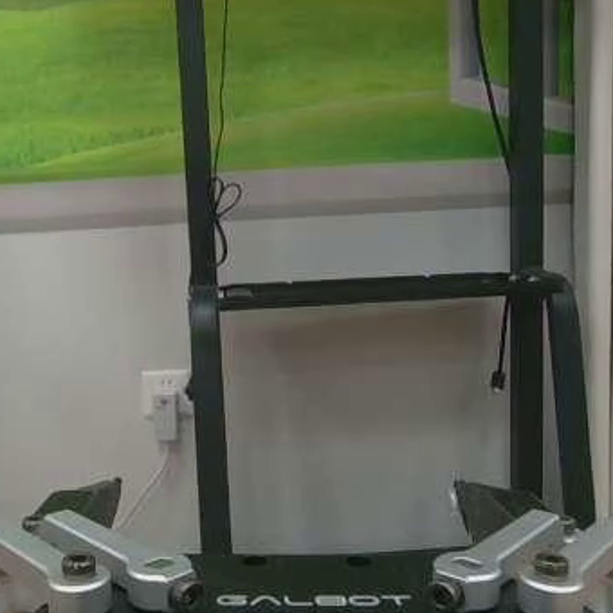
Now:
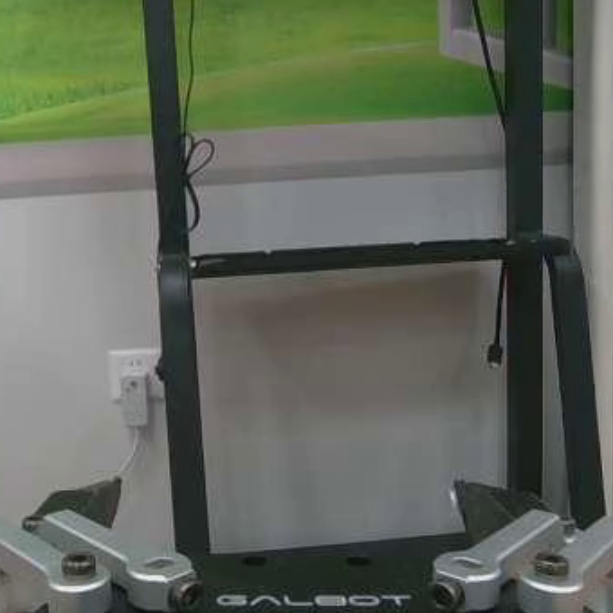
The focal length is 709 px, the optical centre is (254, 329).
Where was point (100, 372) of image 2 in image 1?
[133, 391]
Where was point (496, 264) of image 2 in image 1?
[500, 299]
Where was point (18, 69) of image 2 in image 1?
[65, 115]
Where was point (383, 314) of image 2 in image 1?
[395, 341]
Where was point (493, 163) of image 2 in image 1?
[498, 201]
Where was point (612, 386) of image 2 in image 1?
[608, 412]
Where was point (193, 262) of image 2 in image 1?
[221, 292]
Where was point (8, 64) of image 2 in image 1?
[55, 110]
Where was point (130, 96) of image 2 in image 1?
[166, 139]
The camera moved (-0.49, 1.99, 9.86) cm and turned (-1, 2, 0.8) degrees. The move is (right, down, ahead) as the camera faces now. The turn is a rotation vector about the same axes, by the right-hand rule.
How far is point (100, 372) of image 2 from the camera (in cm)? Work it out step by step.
In image 1: (133, 391)
Lens distortion: small
Without the rotation = (133, 391) rotated by (1, -2, -0.8) degrees = (108, 381)
Disparity in y = 381 - 372 = 9 px, too small to triangulate
Depth by eye: about 118.6 cm
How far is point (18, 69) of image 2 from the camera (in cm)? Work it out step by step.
In image 1: (65, 115)
Lens distortion: small
Without the rotation = (65, 115) rotated by (1, -2, -0.8) degrees = (34, 102)
Disparity in y = 102 - 69 = 33 px
Pixels from centre = 102 - 329 = -227 px
Depth = (focal length * move down - pixels from centre * move ahead) / disparity = (709 * 1.99 - (-227) * 9.86) / 33 = (1410.91 - (-2238.22)) / 33 = 3649.13 / 33 = 110.6 cm
